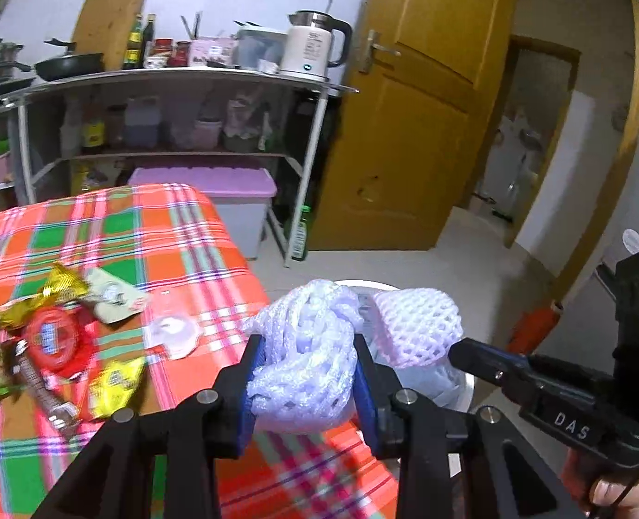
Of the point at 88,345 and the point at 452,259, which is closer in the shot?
the point at 88,345

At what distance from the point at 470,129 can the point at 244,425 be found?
1.542 m

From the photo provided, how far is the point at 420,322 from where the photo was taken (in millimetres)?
175

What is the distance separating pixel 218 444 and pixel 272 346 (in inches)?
1.69

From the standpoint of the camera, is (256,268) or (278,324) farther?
(256,268)

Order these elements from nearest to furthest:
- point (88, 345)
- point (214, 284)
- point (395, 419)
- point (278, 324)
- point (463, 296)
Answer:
point (395, 419), point (278, 324), point (88, 345), point (214, 284), point (463, 296)

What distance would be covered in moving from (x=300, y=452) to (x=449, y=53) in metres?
1.387

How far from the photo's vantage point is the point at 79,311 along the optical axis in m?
0.188

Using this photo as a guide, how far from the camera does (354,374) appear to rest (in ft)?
0.310

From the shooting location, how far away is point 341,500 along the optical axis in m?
0.132

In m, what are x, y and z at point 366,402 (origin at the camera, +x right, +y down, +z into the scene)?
(0.015, 0.043, 0.078)

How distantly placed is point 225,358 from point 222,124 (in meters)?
1.080

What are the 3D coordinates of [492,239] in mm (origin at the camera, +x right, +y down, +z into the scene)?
(1518, -184, 2171)

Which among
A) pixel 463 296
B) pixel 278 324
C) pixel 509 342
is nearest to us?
pixel 278 324

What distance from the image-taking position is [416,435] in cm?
5.9

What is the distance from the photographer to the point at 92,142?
31.01 inches

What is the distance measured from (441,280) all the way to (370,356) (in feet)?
4.745

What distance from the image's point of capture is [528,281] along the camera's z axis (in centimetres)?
170.8

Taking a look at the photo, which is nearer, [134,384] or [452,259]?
[134,384]

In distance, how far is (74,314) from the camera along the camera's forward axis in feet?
0.603

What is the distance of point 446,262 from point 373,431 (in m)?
1.682

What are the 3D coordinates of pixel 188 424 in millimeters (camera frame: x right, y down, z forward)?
(-34, 44, 61)

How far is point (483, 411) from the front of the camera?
66 mm
